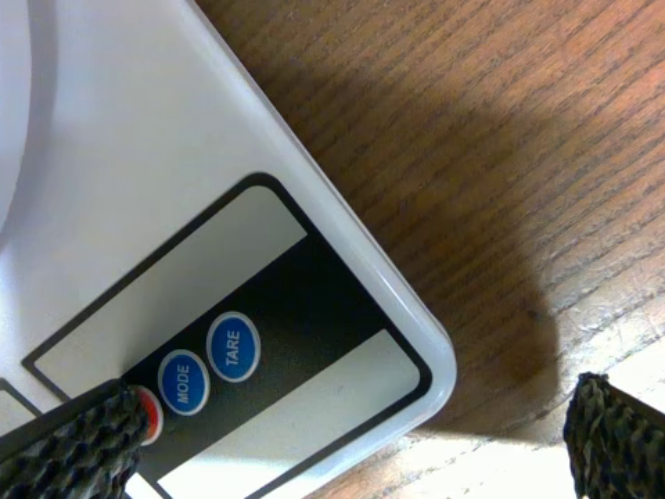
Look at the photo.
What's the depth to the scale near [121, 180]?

0.085 m.

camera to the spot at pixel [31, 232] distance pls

0.089 m.

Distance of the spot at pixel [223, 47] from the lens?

0.081 m.

